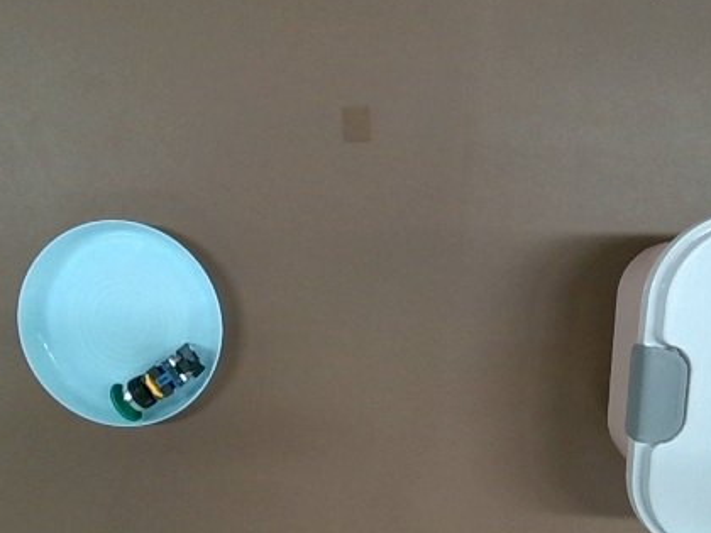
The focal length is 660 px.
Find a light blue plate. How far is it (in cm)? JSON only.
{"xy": [117, 295], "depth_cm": 59.3}
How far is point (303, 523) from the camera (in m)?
0.621
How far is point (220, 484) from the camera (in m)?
0.619
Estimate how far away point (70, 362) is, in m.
0.606
